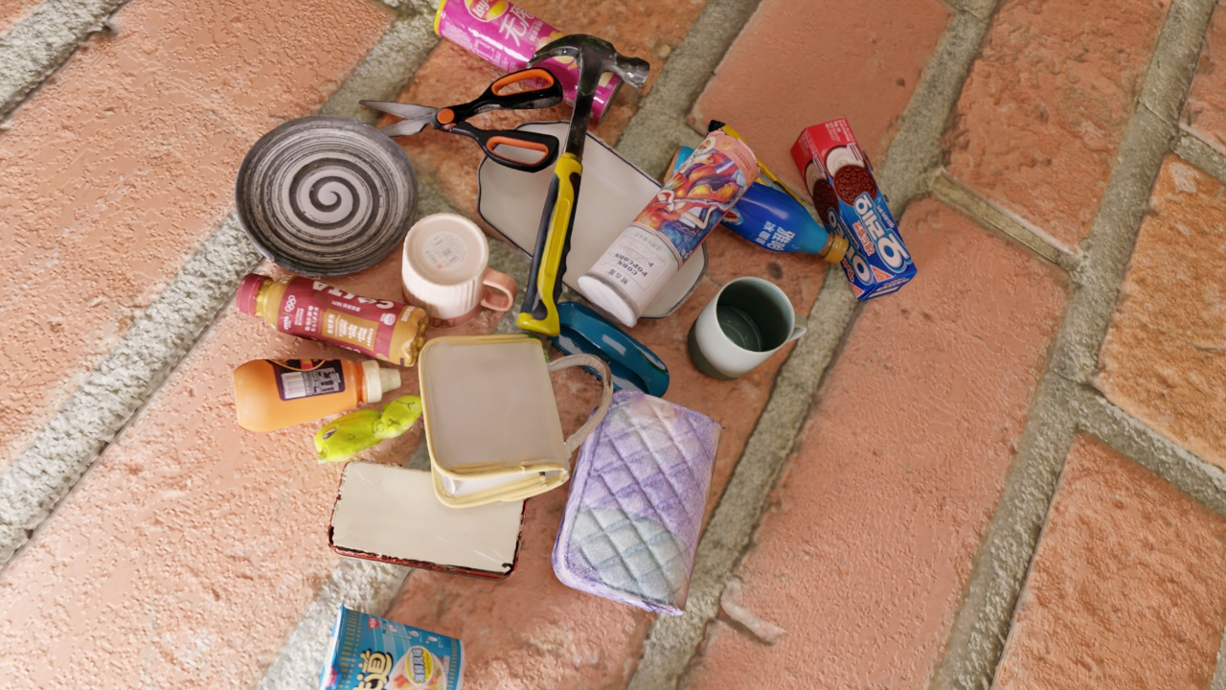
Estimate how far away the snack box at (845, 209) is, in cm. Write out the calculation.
Edges: (813, 124), (890, 293)
True size ~ 21.4 cm
Apparent size = sqrt((890 - 813)**2 + (293 - 124)**2) = 186 px
Focal length ~ 880 px
Distance = focal length * true size / apparent size = 880 * 21.4 / 186 = 101.2 cm
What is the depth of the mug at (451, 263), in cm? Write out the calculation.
Edges: (401, 282), (515, 282)
True size ~ 11.1 cm
Apparent size = 515 - 401 = 114 px
Distance = focal length * true size / apparent size = 880 * 11.1 / 114 = 85.7 cm
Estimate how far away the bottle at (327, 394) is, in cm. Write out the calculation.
Edges: (233, 386), (401, 386)
True size ~ 15.6 cm
Apparent size = 401 - 233 = 168 px
Distance = focal length * true size / apparent size = 880 * 15.6 / 168 = 81.7 cm
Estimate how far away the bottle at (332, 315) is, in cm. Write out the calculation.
Edges: (236, 290), (425, 340)
True size ~ 18.6 cm
Apparent size = sqrt((425 - 236)**2 + (340 - 290)**2) = 196 px
Distance = focal length * true size / apparent size = 880 * 18.6 / 196 = 83.5 cm
